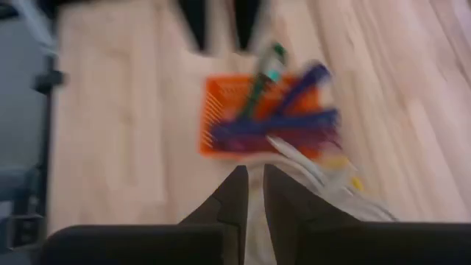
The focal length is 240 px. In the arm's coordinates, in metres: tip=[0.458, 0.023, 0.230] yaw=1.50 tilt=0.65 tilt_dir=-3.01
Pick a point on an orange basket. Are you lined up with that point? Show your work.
Orange basket: at (228, 89)
Spot straight below the gripper: (266, 193)
Gap right in the picture ≈ -0.051 m
Gap up in the picture ≈ 0.149 m
Picture right, in the arm's axes = (cos(yaw), sin(yaw)) = (cos(1.50), sin(1.50)) = (0.071, 0.997)
Picture up, in the arm's axes = (-sin(yaw), cos(yaw)) = (-0.997, 0.071)
Move = gap right · picture right + gap up · picture up = -0.051 · (0.071, 0.997) + 0.149 · (-0.997, 0.071) = (-0.152, -0.040) m
Goal = tip + move = (0.458, 0.023) + (-0.152, -0.040) = (0.306, -0.017) m
Length of the move = √((-0.152)² + (-0.040)²) = 0.157 m
Lined up (within 0.02 m)? 0.157 ≥ 0.02, so no
